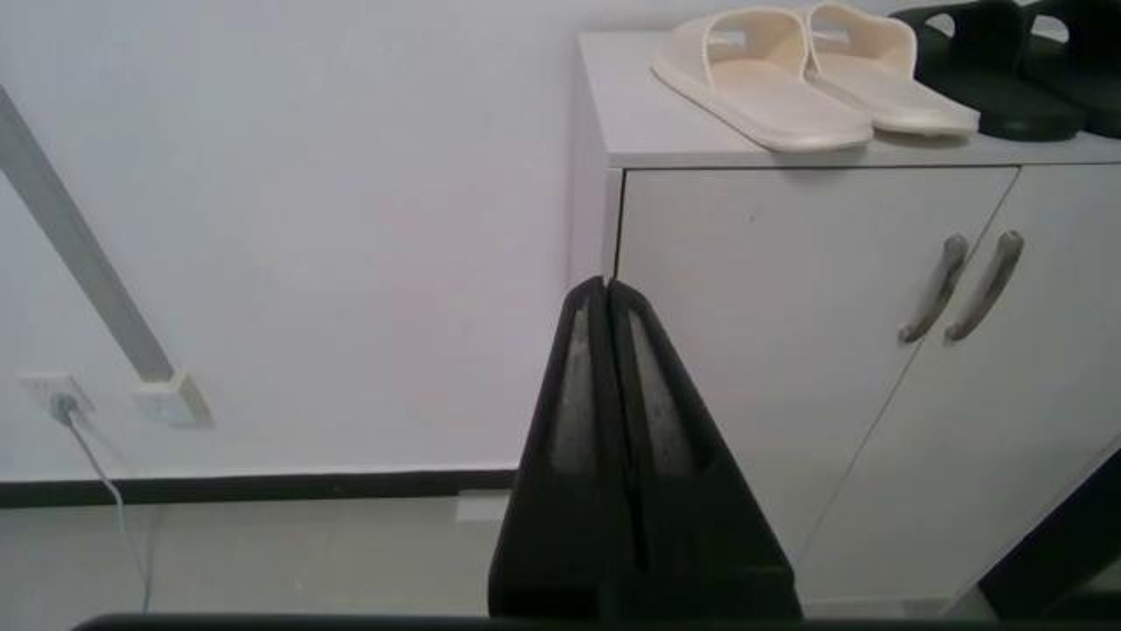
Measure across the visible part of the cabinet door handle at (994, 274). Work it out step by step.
Actual size ≈ 7.9 cm
Edge pixels: (957, 340), (1018, 234)
Apparent size = √((1018 - 957)² + (340 - 234)²) = 122 px
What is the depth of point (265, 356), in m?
0.681
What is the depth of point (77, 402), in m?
0.715
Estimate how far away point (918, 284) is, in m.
0.352
